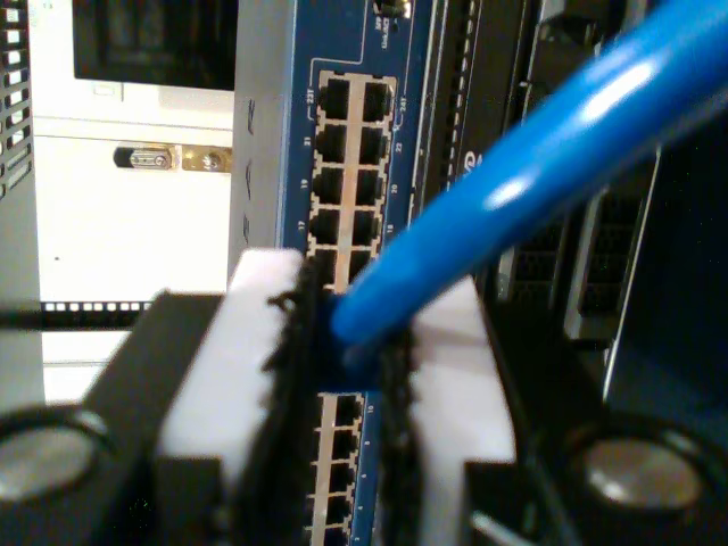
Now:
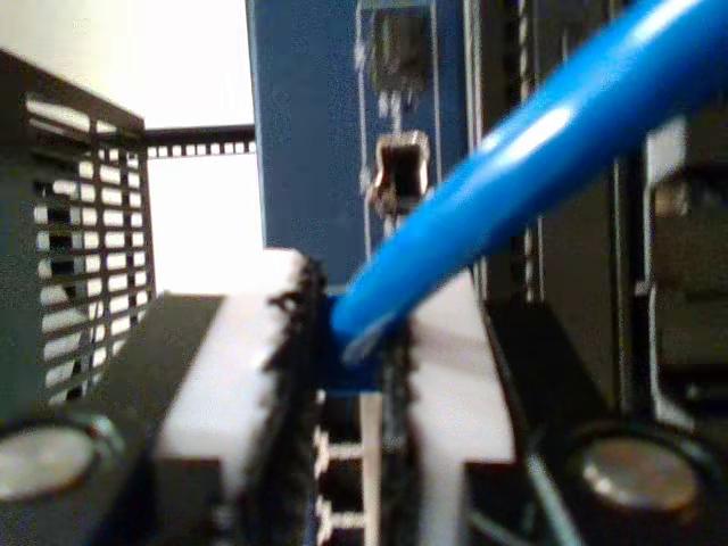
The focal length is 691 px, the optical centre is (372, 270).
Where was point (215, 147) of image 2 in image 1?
out of view
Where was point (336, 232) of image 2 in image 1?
[355, 56]
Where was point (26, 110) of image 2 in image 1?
out of view
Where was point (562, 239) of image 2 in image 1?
[501, 83]
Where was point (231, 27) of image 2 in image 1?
out of view
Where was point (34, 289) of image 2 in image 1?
out of view
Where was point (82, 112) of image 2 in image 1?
out of view
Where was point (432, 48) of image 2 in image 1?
out of view
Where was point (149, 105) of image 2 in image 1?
out of view
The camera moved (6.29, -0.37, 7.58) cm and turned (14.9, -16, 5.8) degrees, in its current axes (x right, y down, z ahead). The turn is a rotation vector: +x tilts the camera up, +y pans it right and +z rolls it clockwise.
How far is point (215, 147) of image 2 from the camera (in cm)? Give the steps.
Same point in image 1: out of view, so can't triangulate
Depth ≈ 83.9 cm
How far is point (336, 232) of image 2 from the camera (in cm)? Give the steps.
Same point in image 1: (355, 56)
Lens distortion: small
Corrected for the turn = (355, 56) rotated by (-14.9, 16, -5.8) degrees = (536, 233)
Parallax in x = 536 - 336 = 200 px
Pixels from centre = 536 - 372 = 164 px
Depth = (focal length · move right - pixels from centre · move ahead) / parallax = (691 · 6.29 - 164 · 7.58) / 200 = (4346.39 - 1243.12) / 200 = 3103.27 / 200 = 15.5 cm
